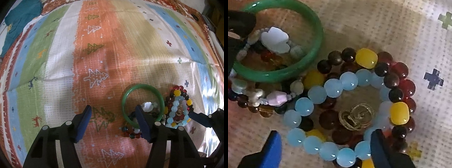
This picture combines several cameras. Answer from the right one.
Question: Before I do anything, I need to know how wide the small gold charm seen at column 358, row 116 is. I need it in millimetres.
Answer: ~16 millimetres

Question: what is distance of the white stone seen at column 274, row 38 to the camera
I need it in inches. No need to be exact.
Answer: ~6 inches

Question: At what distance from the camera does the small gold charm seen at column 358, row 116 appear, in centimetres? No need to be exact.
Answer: ~14 centimetres

